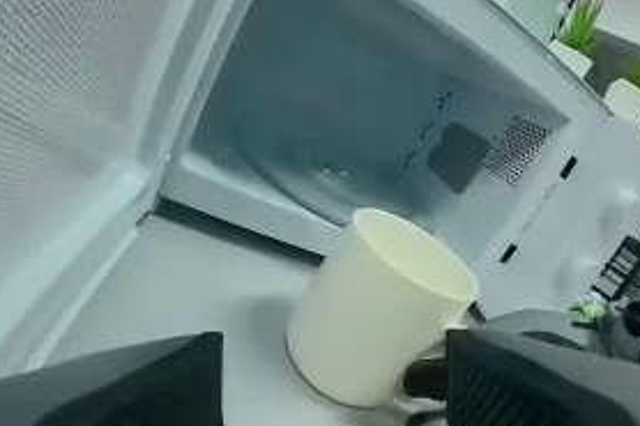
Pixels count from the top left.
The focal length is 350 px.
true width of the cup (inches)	2.7
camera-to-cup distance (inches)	6.1
